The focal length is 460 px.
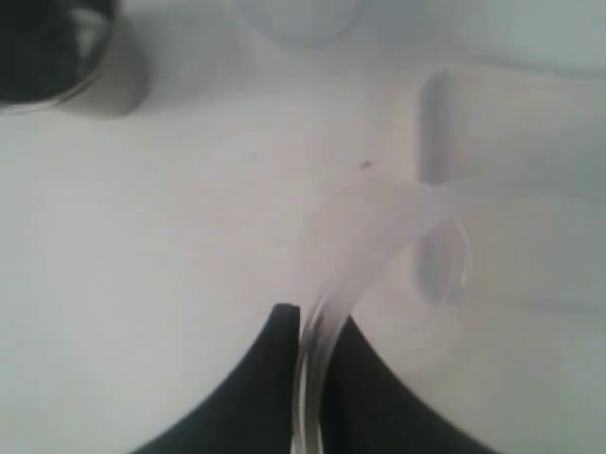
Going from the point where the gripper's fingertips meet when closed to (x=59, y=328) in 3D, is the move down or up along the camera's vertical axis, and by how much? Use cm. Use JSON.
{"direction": "down", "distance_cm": 4.9}

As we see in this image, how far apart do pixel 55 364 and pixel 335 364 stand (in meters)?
0.292

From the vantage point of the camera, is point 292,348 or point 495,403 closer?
point 292,348

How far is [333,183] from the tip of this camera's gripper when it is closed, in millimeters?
210

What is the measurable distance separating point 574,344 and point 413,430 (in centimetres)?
34.7

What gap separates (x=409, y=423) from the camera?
0.220 feet

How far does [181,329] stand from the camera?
0.319m

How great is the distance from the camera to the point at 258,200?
0.321 m

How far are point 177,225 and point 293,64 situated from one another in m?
0.135

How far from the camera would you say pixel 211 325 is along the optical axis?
0.321 metres

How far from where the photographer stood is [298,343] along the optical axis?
0.317ft

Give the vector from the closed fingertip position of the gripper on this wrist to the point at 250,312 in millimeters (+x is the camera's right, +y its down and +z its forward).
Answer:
(-37, 42, 203)

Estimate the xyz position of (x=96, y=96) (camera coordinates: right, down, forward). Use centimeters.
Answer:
(-9.6, -5.1, 21.9)

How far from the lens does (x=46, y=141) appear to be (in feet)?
1.004

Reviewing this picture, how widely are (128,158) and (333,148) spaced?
139 millimetres

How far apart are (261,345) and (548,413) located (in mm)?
344

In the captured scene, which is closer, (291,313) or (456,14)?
(291,313)

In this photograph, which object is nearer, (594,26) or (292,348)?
(292,348)

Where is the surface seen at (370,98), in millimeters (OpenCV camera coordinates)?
(48, -75, 326)

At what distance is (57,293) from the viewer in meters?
0.311

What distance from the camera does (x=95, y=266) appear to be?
31.3 centimetres

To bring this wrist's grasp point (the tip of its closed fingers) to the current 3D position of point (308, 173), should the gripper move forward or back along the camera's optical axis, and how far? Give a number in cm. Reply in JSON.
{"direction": "forward", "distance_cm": 20.3}

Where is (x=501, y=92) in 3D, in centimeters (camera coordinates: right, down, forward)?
(14.1, -8.1, 33.2)

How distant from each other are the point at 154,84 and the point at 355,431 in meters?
0.291

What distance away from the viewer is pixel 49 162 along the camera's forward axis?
1.007 feet
